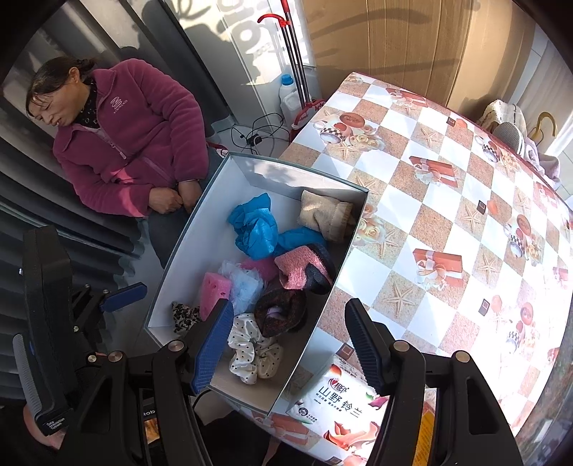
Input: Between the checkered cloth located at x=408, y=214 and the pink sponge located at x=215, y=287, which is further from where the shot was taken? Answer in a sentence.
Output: For the pink sponge located at x=215, y=287 versus the checkered cloth located at x=408, y=214, the deeper object is the checkered cloth.
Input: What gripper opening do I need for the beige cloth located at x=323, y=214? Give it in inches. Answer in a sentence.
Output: The span of the beige cloth located at x=323, y=214 from edge to edge is 2.4 inches.
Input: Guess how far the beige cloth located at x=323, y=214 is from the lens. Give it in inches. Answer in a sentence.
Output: In camera coordinates, the beige cloth located at x=323, y=214 has a depth of 10.6 inches.
